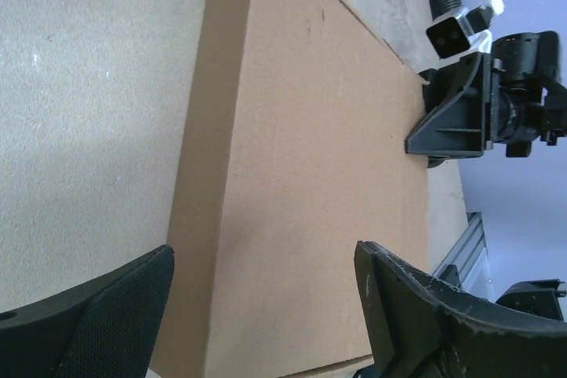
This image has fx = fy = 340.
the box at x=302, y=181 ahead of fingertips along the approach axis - 5.9 cm
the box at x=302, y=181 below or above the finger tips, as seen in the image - above
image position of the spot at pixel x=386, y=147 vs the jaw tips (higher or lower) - higher
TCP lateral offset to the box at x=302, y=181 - right by 1.7 cm
